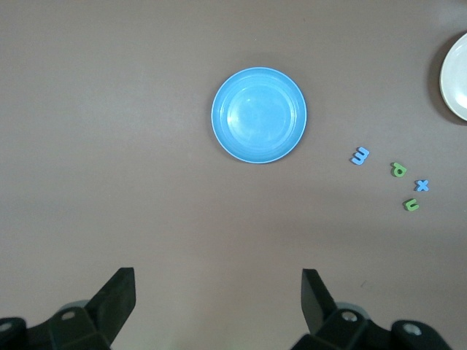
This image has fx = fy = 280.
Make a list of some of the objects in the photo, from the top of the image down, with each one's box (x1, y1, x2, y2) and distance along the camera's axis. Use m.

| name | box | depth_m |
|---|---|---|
| blue plate | [212, 67, 306, 163] | 0.608 |
| blue letter | [350, 147, 370, 166] | 0.619 |
| green letter | [391, 163, 407, 177] | 0.624 |
| blue letter | [415, 180, 429, 192] | 0.623 |
| green letter | [404, 198, 420, 211] | 0.630 |

